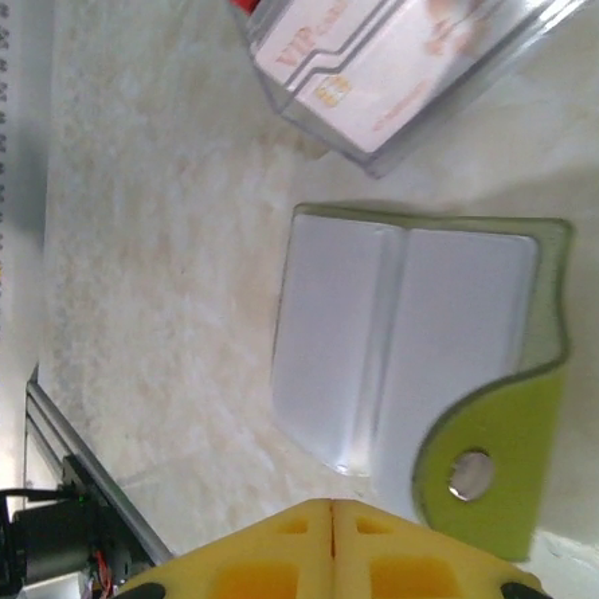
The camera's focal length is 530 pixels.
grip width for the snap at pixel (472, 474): 1 cm
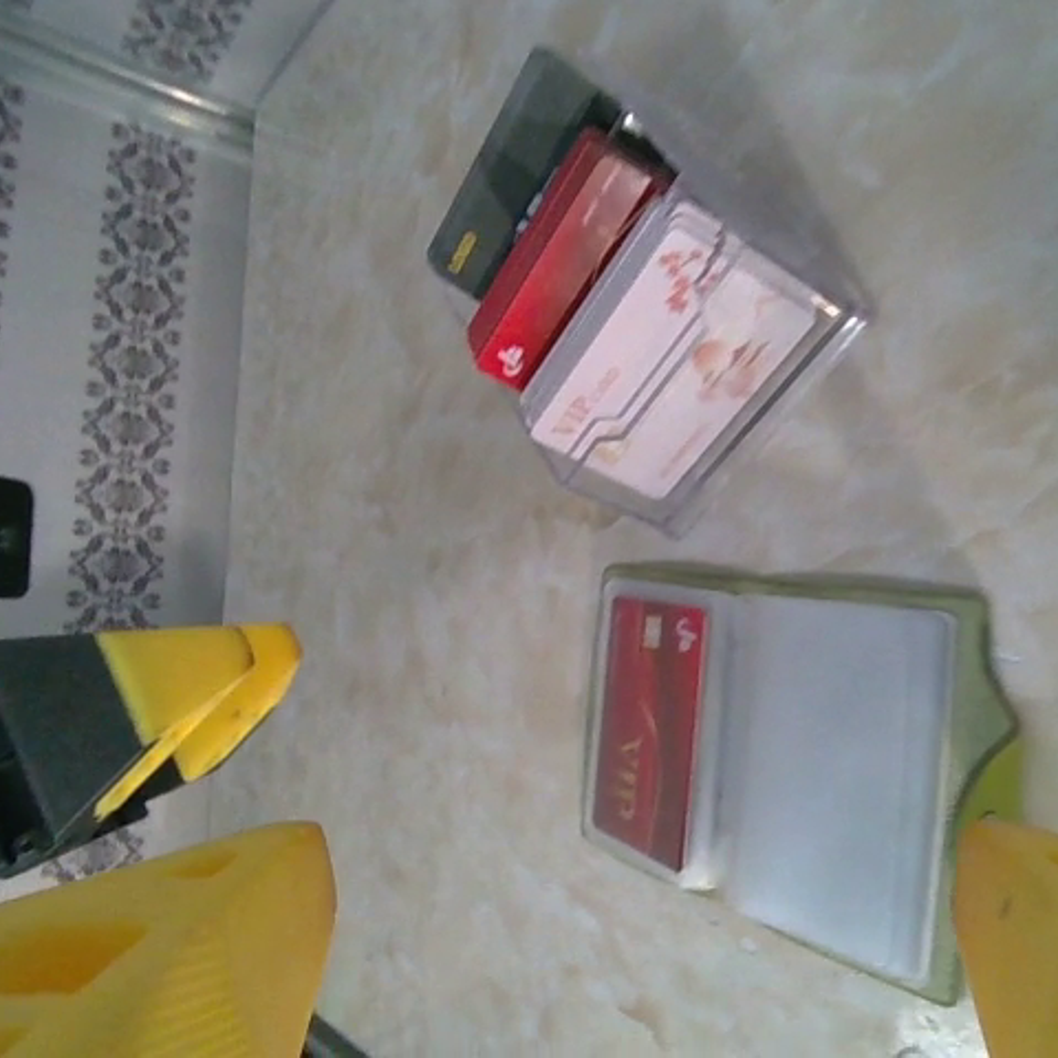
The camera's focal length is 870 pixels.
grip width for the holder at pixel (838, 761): 11 cm
